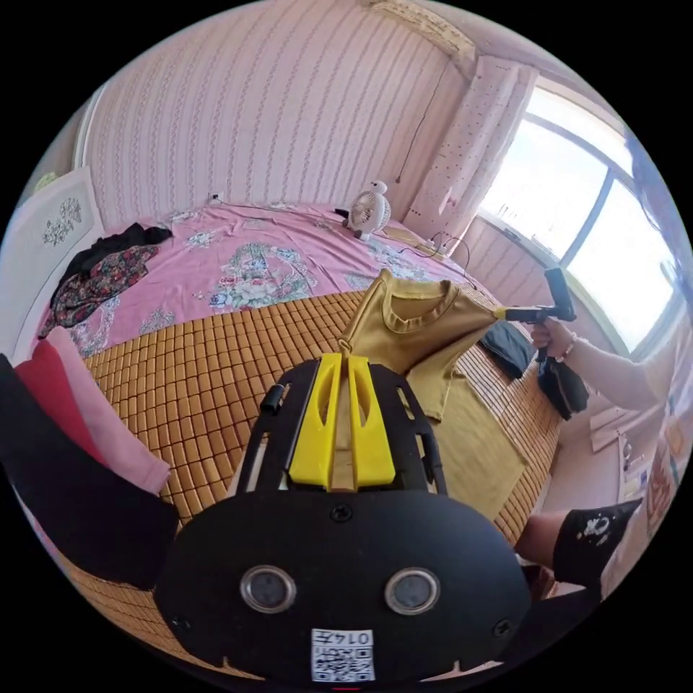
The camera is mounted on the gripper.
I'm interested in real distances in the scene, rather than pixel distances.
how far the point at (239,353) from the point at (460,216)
187.1 centimetres

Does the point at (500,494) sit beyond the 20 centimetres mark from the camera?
yes

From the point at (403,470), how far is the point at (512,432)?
61.4 centimetres

